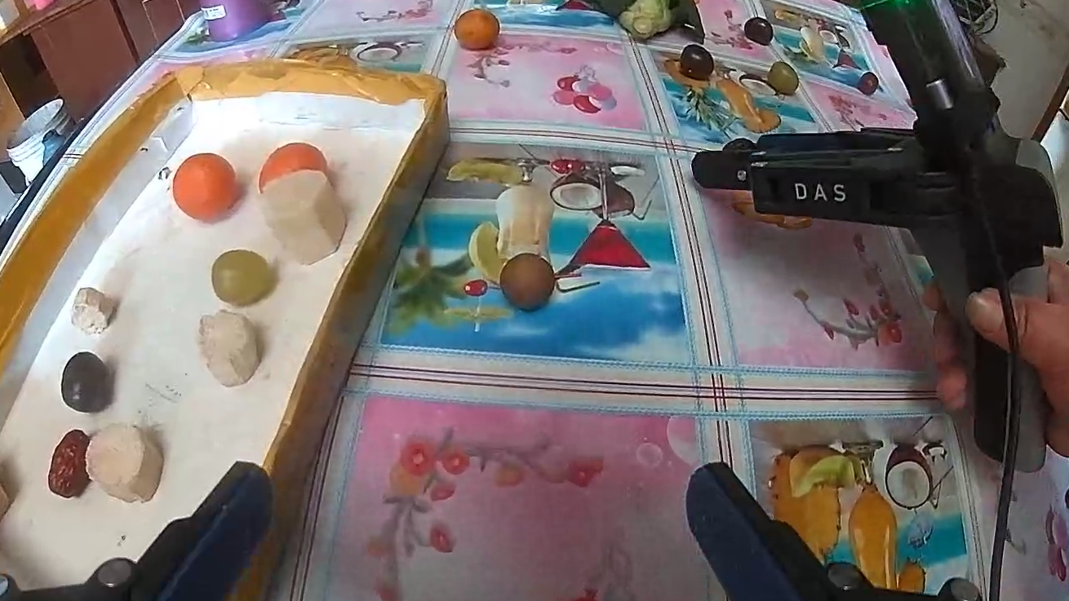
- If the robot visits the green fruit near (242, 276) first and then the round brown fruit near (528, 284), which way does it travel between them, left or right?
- right
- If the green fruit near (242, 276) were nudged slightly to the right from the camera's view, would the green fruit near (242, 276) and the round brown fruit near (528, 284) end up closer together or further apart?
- closer together
